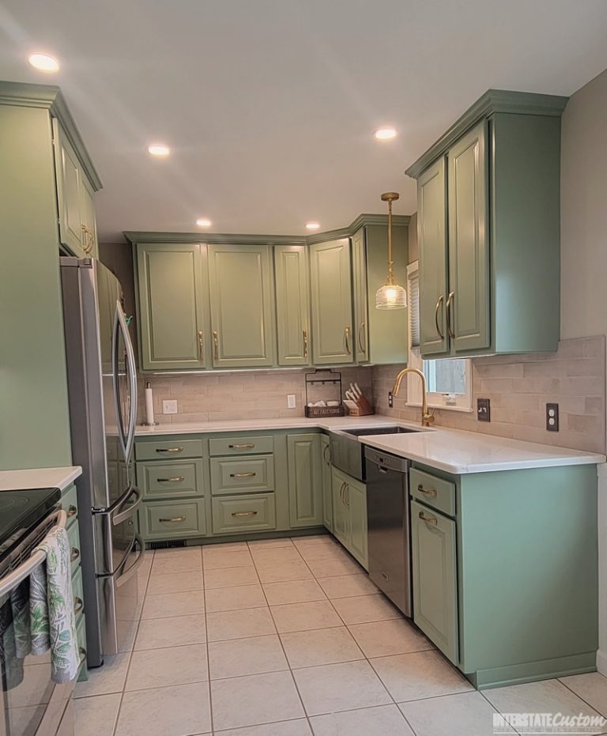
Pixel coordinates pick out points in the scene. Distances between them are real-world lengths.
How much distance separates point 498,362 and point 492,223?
79 centimetres

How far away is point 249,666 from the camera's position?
207cm

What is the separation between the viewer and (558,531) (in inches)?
76.0

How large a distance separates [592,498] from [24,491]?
84.5 inches

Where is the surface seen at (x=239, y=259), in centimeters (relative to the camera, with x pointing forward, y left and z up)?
(390, 52, 88)

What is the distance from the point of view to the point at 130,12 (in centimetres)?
146

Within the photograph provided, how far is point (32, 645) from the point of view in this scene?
1.23 metres

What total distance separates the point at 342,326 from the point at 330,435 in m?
0.96

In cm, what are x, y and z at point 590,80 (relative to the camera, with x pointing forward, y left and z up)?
(193, -116, 116)

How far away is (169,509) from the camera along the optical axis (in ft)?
11.5

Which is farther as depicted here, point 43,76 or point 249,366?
point 249,366

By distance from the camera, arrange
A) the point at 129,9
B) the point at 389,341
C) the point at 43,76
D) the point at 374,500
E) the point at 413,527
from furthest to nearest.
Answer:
the point at 389,341 > the point at 374,500 > the point at 413,527 > the point at 43,76 > the point at 129,9

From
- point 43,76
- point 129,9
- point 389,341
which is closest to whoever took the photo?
point 129,9

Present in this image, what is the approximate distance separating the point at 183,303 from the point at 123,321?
1.46m

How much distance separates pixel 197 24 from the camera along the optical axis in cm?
153

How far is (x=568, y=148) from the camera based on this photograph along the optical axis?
2.08m

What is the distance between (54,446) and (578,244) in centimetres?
237

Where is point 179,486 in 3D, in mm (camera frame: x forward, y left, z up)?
(3527, 918, -875)

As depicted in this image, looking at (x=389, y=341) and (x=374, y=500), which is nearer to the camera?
(x=374, y=500)

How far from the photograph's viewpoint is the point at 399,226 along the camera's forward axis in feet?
12.0

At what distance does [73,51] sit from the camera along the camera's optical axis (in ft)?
5.41

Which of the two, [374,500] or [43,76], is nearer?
[43,76]

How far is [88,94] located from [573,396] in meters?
2.35
